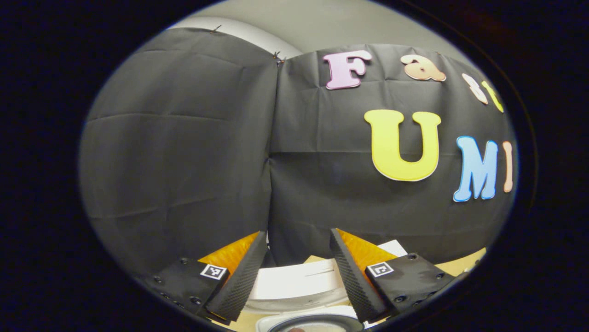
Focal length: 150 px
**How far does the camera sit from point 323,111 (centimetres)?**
70.2 centimetres

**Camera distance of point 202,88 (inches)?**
19.4 inches

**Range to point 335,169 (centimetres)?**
65.5 centimetres

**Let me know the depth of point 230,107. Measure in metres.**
0.645 metres

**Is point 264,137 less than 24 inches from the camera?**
no

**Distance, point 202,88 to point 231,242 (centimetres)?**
90.5 centimetres

